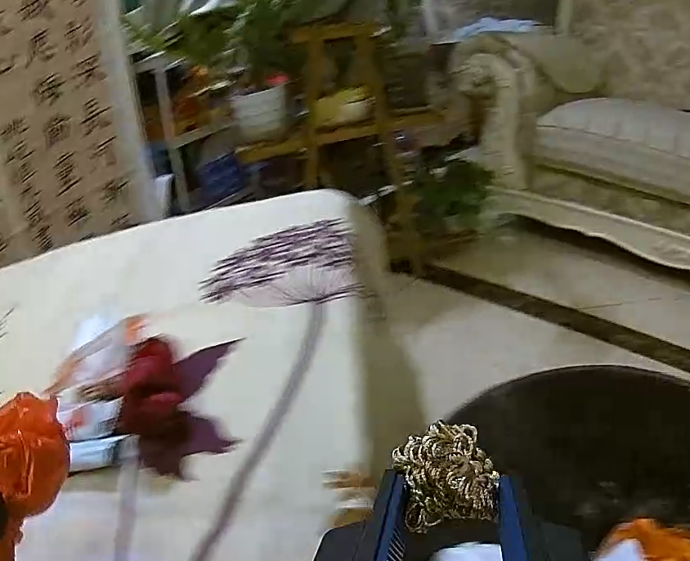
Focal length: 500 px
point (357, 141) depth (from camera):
1399 mm
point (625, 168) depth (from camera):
1262 mm
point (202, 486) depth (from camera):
201 mm
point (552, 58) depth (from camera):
1496 mm
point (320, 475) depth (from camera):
196 mm
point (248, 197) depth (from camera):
1626 mm
